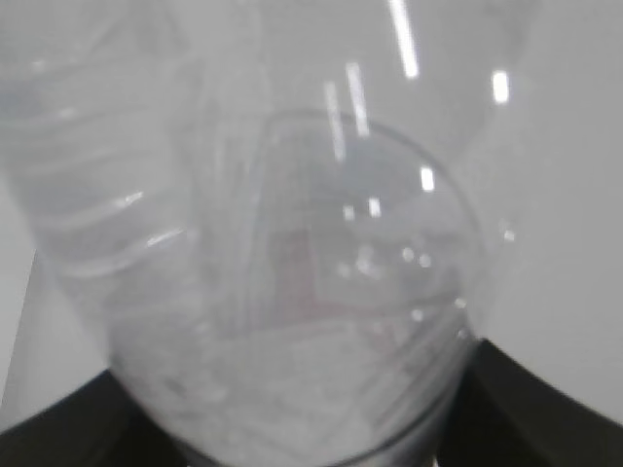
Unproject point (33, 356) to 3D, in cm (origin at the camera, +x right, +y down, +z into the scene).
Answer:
(-24.0, 12.0, 41.2)

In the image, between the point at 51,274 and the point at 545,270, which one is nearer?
the point at 545,270

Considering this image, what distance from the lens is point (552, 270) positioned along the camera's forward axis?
0.31 metres

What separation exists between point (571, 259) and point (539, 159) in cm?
7.1

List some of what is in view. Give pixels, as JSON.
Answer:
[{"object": "bottle", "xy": [283, 264]}]

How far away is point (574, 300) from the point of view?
0.991ft

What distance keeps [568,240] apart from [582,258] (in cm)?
1.4

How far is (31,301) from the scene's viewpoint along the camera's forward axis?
1.426ft

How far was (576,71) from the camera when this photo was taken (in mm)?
333

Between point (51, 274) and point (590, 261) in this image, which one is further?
point (51, 274)

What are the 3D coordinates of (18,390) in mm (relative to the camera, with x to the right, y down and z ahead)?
(-245, 145, 399)

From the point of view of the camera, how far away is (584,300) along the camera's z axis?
30.1cm

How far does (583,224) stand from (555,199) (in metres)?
0.02

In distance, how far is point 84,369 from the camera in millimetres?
404

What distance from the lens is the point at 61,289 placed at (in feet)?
1.43

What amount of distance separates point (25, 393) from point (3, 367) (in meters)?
0.03

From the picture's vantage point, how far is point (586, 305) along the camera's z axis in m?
0.30
